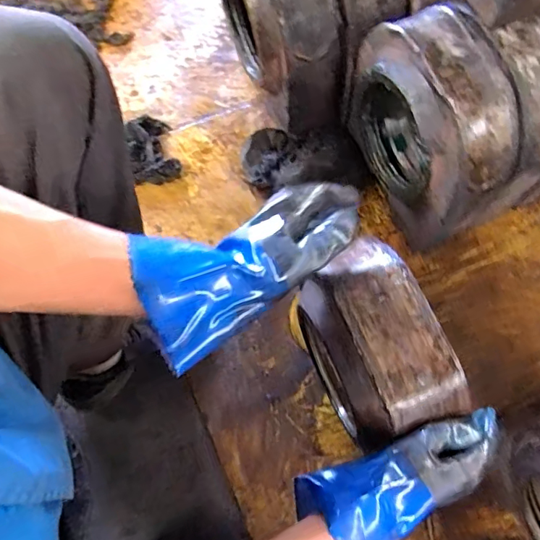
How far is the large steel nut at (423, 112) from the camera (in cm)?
73.5
